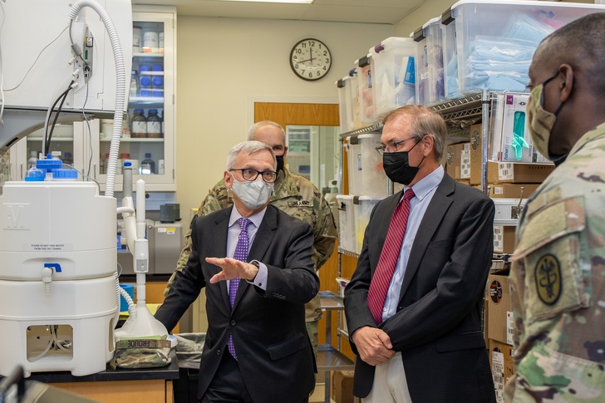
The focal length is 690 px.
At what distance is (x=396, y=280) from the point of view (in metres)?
2.23

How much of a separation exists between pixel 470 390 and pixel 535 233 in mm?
1083

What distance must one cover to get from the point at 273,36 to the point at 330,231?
9.67ft

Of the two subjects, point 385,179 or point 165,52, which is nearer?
point 385,179

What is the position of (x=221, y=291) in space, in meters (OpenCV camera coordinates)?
(-0.26, 0.29, 2.20)

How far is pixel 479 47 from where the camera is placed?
102 inches

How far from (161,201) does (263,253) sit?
350 cm

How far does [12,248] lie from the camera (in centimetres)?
182

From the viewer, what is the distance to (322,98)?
19.7 ft

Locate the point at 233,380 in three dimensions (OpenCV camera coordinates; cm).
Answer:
(-22, 57, 216)

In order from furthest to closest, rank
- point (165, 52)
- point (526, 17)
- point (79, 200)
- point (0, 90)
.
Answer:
1. point (165, 52)
2. point (526, 17)
3. point (0, 90)
4. point (79, 200)

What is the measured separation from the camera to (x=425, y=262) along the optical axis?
215 centimetres

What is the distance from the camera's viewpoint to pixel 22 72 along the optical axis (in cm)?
222

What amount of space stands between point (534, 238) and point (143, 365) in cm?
127

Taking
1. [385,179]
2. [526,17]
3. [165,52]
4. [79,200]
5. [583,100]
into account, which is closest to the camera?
[583,100]

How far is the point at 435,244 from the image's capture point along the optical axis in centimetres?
215

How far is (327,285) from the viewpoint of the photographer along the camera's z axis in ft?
19.0

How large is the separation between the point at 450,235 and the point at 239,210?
69cm

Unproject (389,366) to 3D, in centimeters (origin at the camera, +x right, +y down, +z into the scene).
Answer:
(28, 53, 217)

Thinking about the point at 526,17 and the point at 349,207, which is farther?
the point at 349,207

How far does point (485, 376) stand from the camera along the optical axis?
2130 millimetres

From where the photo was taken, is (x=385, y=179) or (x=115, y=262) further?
(x=385, y=179)

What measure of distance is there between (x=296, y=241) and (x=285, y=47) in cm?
398
